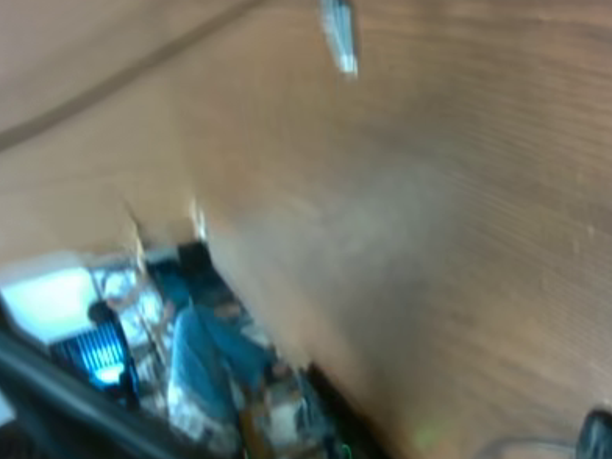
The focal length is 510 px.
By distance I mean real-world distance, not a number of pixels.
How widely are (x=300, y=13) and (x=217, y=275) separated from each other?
581mm

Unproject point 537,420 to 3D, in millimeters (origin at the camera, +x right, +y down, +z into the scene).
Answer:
(123, 101, 258)

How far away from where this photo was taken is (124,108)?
782 millimetres

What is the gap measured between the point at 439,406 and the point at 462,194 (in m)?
0.160

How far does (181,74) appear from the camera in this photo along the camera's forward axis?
72.8 centimetres

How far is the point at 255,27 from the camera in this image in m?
0.454

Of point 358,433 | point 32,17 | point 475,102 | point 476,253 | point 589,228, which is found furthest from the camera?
point 32,17

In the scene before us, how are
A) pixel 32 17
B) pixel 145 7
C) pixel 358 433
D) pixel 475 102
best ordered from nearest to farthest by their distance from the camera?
1. pixel 475 102
2. pixel 358 433
3. pixel 32 17
4. pixel 145 7

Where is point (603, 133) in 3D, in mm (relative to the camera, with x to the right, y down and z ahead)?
(113, -36, 186)

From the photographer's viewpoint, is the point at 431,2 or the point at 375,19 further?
the point at 375,19

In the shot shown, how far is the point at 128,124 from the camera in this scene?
793 millimetres

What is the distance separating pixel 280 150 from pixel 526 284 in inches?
11.35

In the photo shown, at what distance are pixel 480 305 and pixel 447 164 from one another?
0.080m

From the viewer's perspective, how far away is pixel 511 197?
0.236 meters

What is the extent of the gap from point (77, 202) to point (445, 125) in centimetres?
68.2

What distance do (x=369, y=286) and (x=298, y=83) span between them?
16.9cm

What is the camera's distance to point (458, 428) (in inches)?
12.91

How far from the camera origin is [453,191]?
0.893 feet

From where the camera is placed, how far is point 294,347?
60.3 cm

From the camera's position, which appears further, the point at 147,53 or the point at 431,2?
the point at 147,53

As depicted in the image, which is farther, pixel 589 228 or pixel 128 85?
pixel 128 85

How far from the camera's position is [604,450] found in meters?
0.080

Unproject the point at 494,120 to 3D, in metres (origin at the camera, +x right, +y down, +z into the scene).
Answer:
(0.088, -0.051, 0.234)
